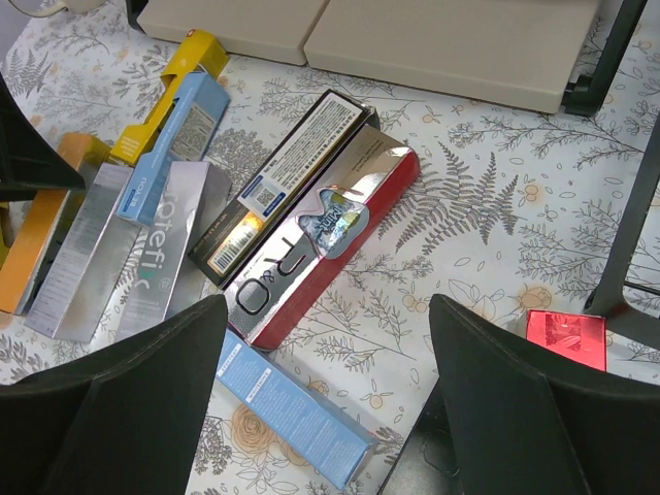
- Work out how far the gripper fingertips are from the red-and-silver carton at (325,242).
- about 5.9 inches
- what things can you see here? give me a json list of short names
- ["cartons", "patterned tabletop", "beige panels", "dark frame", "gripper fingers"]
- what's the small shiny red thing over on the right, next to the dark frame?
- a small red box
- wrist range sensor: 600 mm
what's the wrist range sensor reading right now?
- the wrist range sensor reads 600 mm.
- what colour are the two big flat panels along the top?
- beige
